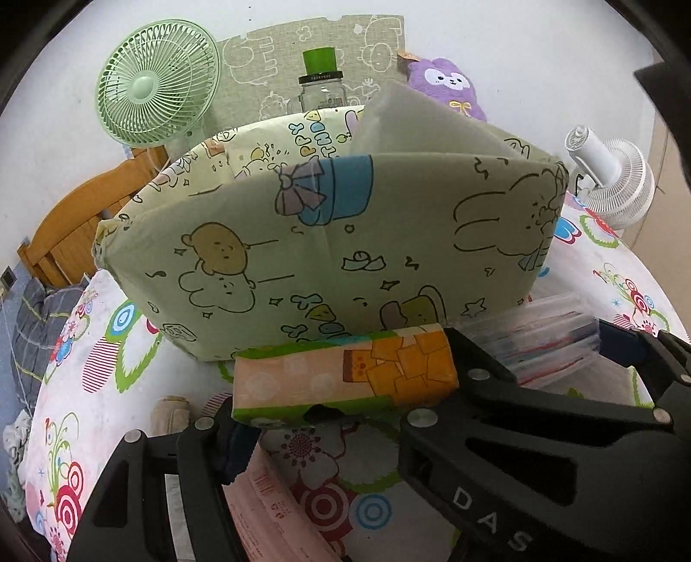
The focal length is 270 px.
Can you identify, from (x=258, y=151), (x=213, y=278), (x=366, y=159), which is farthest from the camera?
(x=258, y=151)

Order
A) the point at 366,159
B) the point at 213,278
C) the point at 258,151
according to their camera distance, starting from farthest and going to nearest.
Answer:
1. the point at 258,151
2. the point at 213,278
3. the point at 366,159

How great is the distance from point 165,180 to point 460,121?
150 mm

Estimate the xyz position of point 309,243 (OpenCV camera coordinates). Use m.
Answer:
(-0.012, -0.019, 0.082)

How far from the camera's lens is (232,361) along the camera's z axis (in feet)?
0.462

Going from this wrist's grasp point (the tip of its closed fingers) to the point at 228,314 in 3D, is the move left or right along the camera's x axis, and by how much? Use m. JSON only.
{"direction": "left", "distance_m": 0.050}

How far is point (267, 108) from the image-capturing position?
421 millimetres

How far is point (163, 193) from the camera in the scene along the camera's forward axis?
112 millimetres

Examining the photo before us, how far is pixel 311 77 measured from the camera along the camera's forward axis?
295 mm

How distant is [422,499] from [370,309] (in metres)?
0.085

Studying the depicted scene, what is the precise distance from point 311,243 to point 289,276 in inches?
0.65

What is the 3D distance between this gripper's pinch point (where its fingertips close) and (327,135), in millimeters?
170

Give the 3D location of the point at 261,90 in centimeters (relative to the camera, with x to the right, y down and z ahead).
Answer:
(-17.5, -42.6, 38.9)

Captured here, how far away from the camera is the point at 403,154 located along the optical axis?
0.210 feet

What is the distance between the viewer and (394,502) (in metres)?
0.086

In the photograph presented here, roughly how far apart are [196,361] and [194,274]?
8.5 centimetres

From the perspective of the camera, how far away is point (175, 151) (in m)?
0.441

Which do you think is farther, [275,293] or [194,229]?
[275,293]

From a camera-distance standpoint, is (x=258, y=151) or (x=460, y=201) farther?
(x=258, y=151)

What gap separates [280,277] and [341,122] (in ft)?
0.493

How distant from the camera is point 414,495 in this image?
3.42 inches

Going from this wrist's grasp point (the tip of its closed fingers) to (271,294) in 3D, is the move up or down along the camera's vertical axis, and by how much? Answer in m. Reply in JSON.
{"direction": "up", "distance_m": 0.038}

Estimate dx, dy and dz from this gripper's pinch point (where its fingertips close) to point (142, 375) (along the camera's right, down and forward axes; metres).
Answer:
(-0.143, 0.016, 0.008)

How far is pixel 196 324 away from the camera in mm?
103

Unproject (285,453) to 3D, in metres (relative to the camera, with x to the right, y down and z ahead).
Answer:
(-0.029, 0.069, 0.105)

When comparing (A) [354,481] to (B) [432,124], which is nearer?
(B) [432,124]

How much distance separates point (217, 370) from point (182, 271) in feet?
0.252
